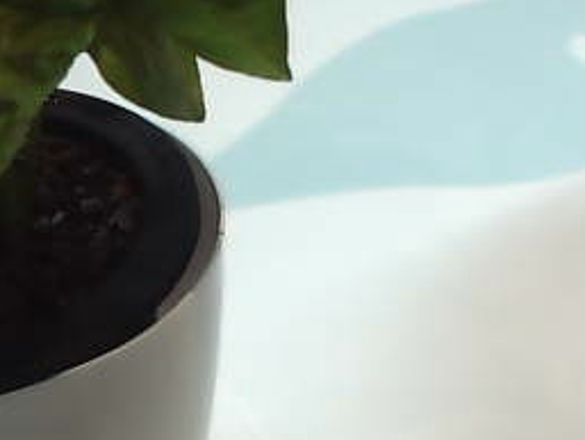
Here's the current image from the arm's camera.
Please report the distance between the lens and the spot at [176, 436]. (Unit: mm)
322 mm
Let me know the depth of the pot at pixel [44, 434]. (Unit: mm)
277 mm
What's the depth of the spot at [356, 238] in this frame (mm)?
499 mm
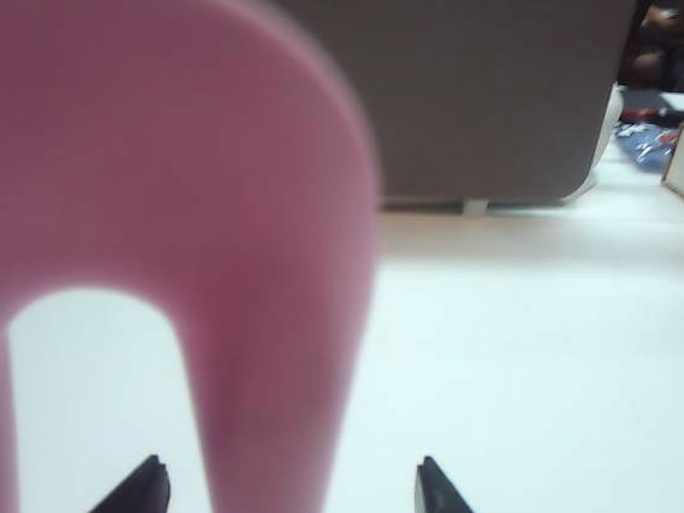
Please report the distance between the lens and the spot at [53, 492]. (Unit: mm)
249 mm
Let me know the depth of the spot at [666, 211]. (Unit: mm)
613 mm
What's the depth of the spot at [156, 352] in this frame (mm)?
342 mm
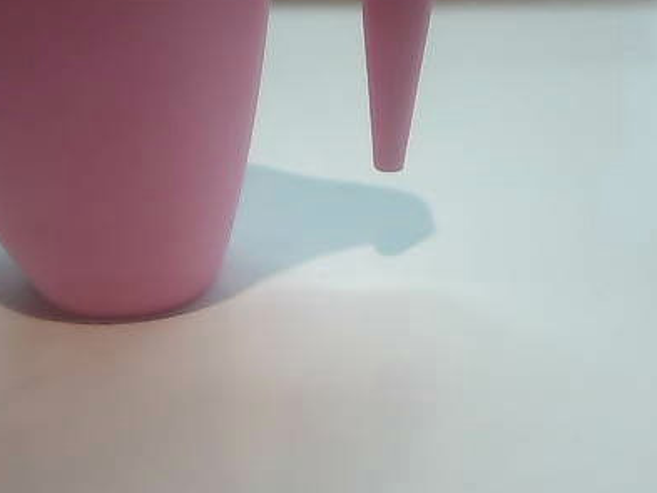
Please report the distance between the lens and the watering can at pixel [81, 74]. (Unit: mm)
221 mm
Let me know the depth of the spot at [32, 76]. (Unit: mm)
219 mm
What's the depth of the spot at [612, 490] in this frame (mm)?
249 mm
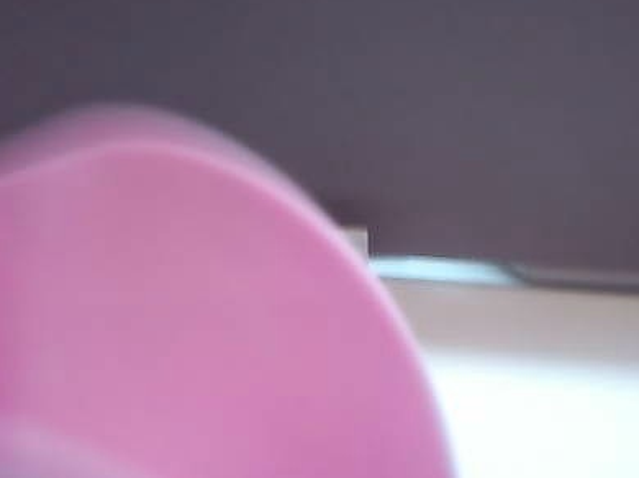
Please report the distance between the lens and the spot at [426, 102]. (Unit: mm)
498 mm
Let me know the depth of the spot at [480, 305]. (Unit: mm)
516 mm
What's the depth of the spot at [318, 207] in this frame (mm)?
552 mm
